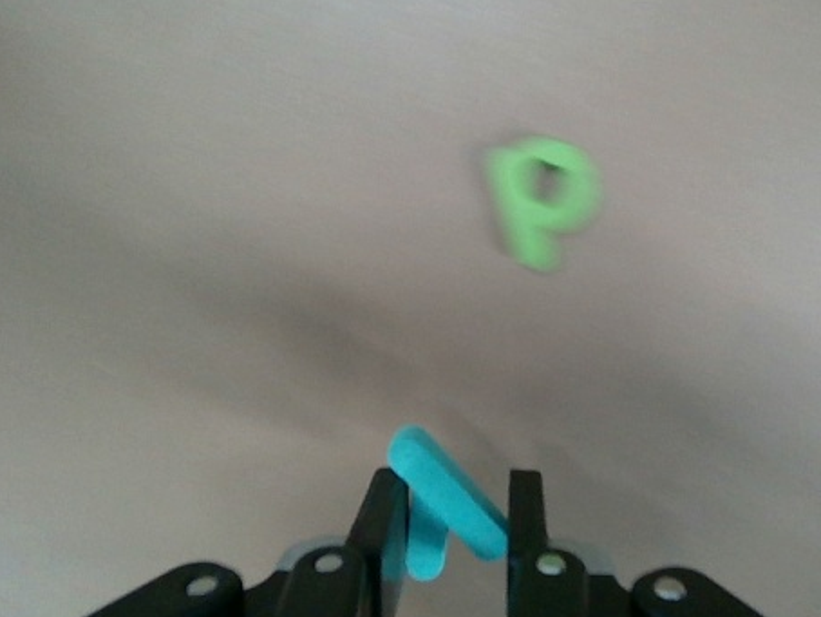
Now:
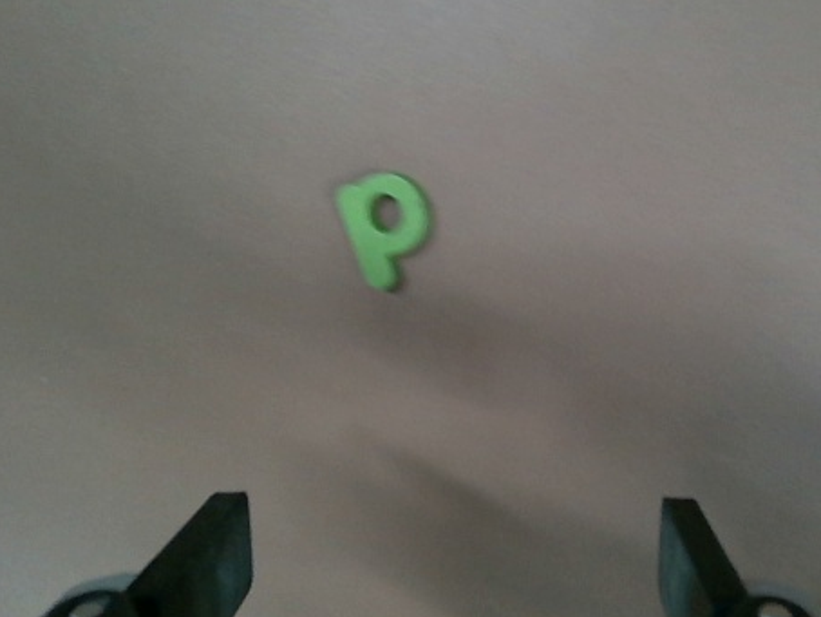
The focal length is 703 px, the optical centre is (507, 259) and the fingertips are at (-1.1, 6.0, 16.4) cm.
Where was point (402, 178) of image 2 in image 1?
[571, 147]
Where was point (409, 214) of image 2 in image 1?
[575, 186]
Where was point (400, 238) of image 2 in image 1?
[562, 212]
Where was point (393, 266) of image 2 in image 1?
[550, 242]
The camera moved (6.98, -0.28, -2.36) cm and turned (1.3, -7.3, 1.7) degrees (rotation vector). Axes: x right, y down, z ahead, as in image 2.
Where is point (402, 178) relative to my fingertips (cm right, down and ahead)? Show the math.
In image 1: (571, 147)
Lens distortion: small
Without the rotation = (571, 147) rotated by (-1.3, 7.3, -1.7) degrees = (659, 158)
Shift in x = 659 - 402 = 257 px
Pixels from centre = 659 - 507 = 152 px
Depth = (focal length × move right - pixels from centre × move ahead) / shift = (703 × 6.98 - 152 × (-2.36)) / 257 = (4906.94 - (-358.72)) / 257 = 5265.66 / 257 = 20.5 cm
Right of the camera = (x - centre x) × depth / focal length = (402 - 507) × 20.5 / 703 = -3.1 cm
Down from the camera = (y - centre y) × depth / focal length = (178 - 259) × 20.5 / 703 = -2.4 cm
Offset = (right, down, depth) - fingertips = (-3.1, -2.4, 20.5) - (-1.1, 6.0, 16.4) = (-2.0, -8.4, 4.1) cm
Would closing now pinch that exact spot? no
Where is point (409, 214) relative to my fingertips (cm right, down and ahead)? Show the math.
In image 1: (575, 186)
Lens distortion: small
Without the rotation = (575, 186) rotated by (-1.3, 7.3, -1.7) degrees = (665, 197)
Shift in x = 665 - 409 = 256 px
Pixels from centre = 665 - 507 = 158 px
Depth = (focal length × move right - pixels from centre × move ahead) / shift = (703 × 6.98 - 158 × (-2.36)) / 256 = (4906.94 - (-372.88)) / 256 = 5279.82 / 256 = 20.6 cm
Right of the camera = (x - centre x) × depth / focal length = (409 - 507) × 20.6 / 703 = -2.9 cm
Down from the camera = (y - centre y) × depth / focal length = (214 - 259) × 20.6 / 703 = -1.3 cm
Offset = (right, down, depth) - fingertips = (-2.9, -1.3, 20.6) - (-1.1, 6.0, 16.4) = (-1.8, -7.3, 4.2) cm
Would closing now pinch that exact spot? no
